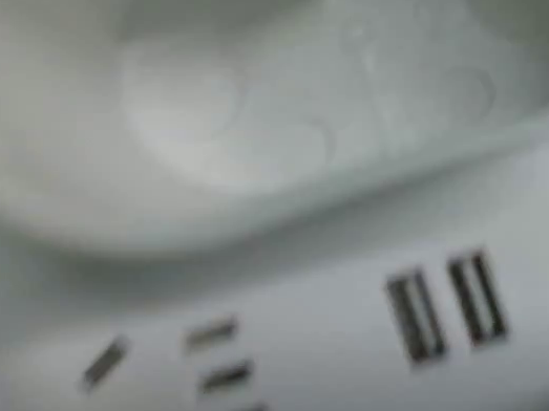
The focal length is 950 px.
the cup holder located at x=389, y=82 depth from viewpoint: 13 centimetres
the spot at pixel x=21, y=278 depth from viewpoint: 14 centimetres
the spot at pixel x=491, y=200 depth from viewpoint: 13 centimetres
